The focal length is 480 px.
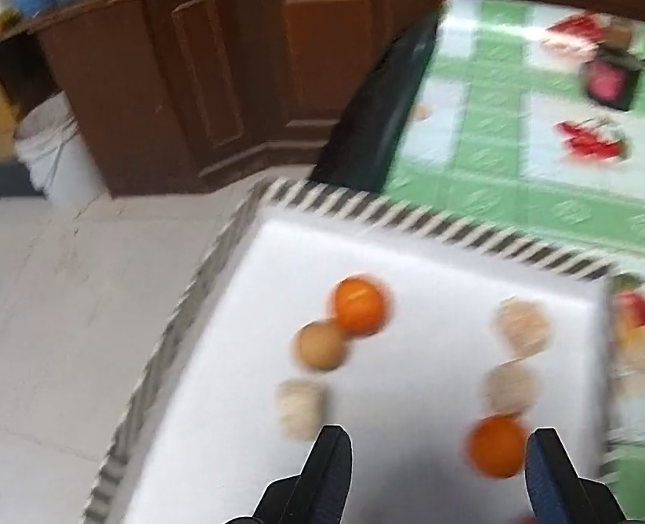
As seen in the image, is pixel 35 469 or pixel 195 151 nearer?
pixel 35 469

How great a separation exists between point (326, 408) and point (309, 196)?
0.127 metres

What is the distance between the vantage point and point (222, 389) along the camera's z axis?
0.827 ft

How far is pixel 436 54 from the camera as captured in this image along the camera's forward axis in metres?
0.498

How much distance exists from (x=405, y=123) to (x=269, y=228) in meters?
0.164

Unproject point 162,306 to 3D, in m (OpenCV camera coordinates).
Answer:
(-0.457, 0.112, 1.315)

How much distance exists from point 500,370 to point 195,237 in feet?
4.379

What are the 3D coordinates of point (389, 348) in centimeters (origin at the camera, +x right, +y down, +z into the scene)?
(3.6, 4.7, 25.9)

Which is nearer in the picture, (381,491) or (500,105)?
(381,491)

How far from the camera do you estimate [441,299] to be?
0.907 feet

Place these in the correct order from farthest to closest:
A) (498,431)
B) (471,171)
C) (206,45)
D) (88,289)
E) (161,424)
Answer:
(88,289) → (206,45) → (471,171) → (161,424) → (498,431)

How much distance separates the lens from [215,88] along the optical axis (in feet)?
4.488

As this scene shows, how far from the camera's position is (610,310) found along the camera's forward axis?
23.2cm

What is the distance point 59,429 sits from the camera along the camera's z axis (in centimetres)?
111.1

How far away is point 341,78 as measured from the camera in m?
1.339

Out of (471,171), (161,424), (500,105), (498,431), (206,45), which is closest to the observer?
(498,431)

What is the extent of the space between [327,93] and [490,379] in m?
1.293

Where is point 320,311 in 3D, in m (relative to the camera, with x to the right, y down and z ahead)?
(-0.001, 0.028, 0.278)

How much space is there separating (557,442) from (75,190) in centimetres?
185.3

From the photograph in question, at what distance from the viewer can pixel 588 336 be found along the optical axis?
25.1 centimetres

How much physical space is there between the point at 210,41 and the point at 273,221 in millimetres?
1151

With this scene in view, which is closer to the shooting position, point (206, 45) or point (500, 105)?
point (500, 105)

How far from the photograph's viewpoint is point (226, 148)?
152.8 centimetres
